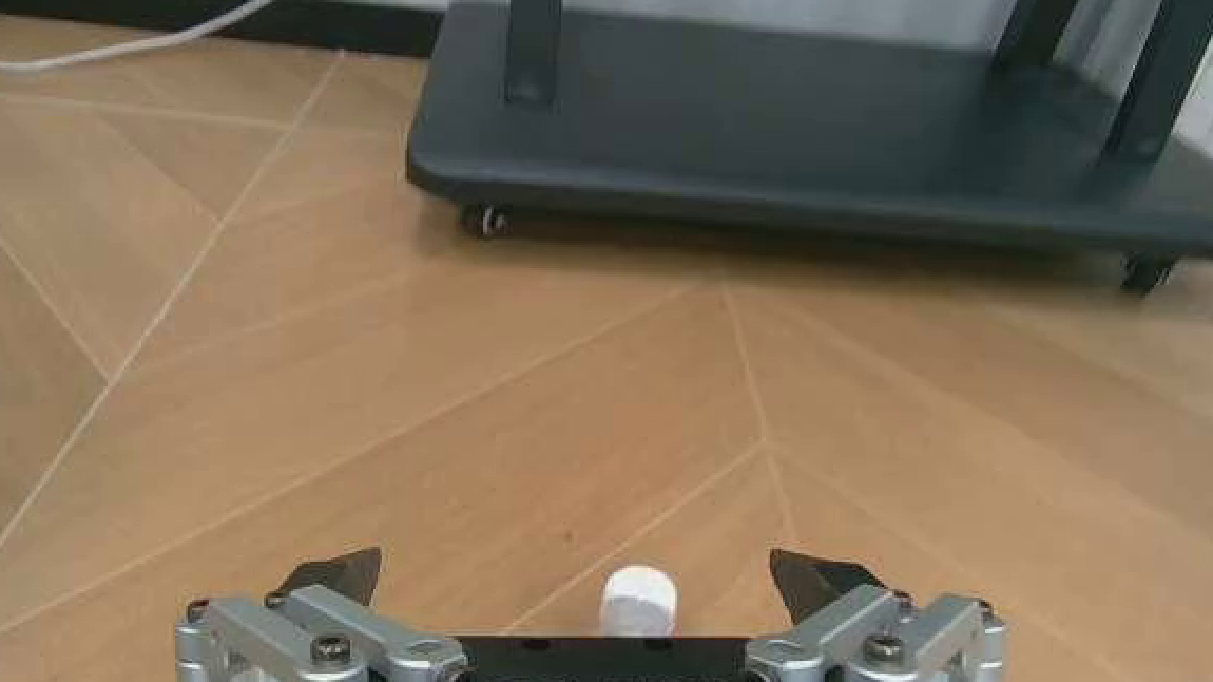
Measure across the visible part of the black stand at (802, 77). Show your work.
True size ≈ 63.7 cm
Edge pixels: (429, 77), (1192, 77)
Size in pixels = 1192 − 429 = 763 px
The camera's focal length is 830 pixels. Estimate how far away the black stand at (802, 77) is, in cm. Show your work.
Distance = focal length × true size / size in pixels = 830 × 63.7 / 763 = 69.3 cm
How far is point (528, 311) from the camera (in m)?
0.60
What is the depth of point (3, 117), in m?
0.77
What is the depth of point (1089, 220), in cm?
61.2
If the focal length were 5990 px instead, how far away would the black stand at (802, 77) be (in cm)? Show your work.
Distance = focal length × true size / size in pixels = 5990 × 63.7 / 763 = 500.1 cm
